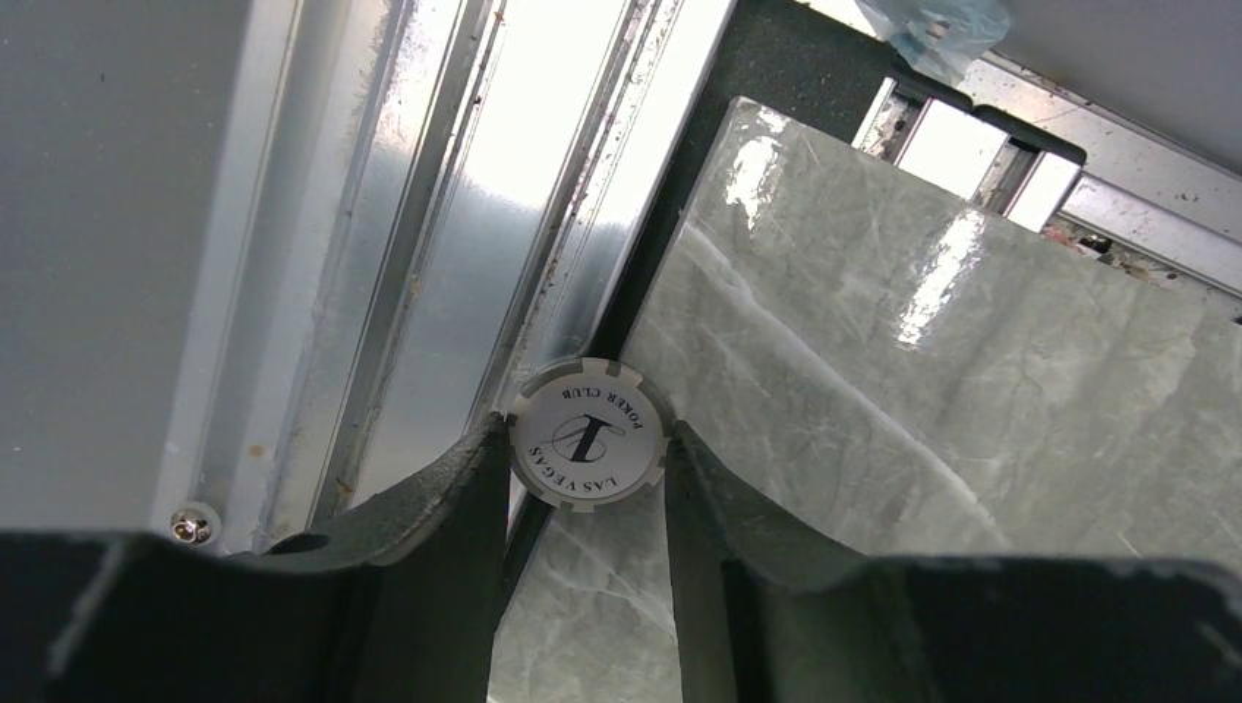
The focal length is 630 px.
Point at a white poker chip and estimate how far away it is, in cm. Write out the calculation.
Position in the image: (588, 418)
Opposite edges: (561, 364), (615, 500)
Size in the image = √((615 - 561)² + (500 - 364)²) = 146 px
Physical size ≈ 3.3 cm
Distance = focal length · physical size / size in the image = 630 · 3.3 / 146 = 14.2 cm
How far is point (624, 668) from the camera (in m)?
0.177
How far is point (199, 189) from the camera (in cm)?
13.6
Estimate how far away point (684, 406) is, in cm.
15.1
